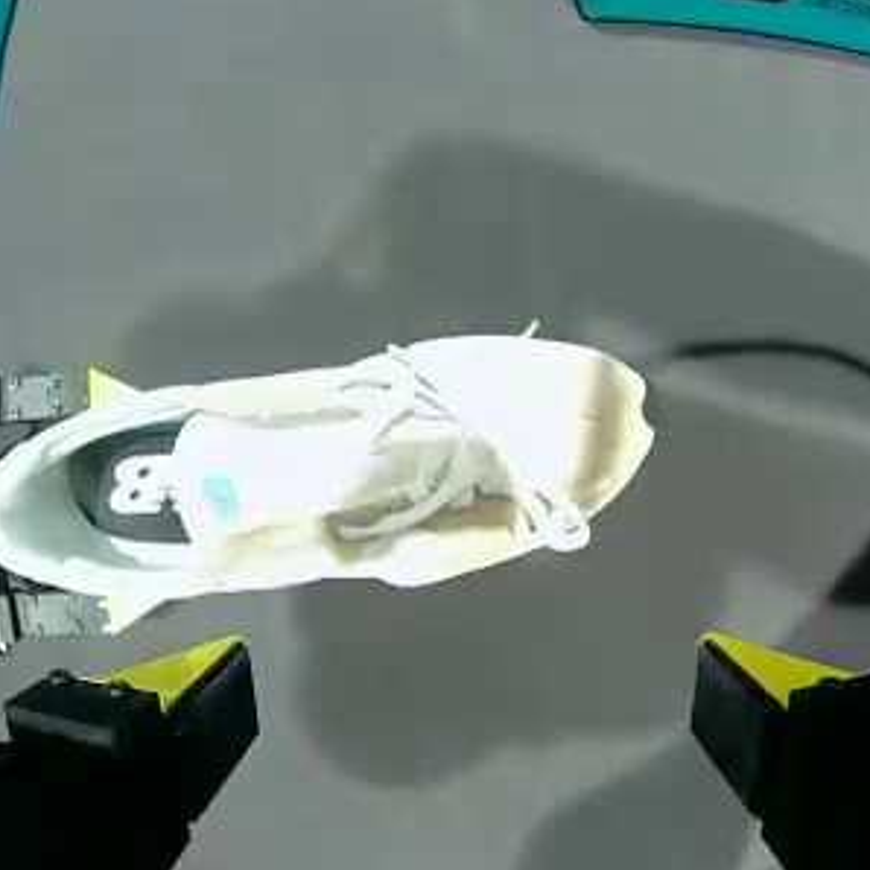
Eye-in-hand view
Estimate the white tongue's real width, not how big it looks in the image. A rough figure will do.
Looks like 36 mm.
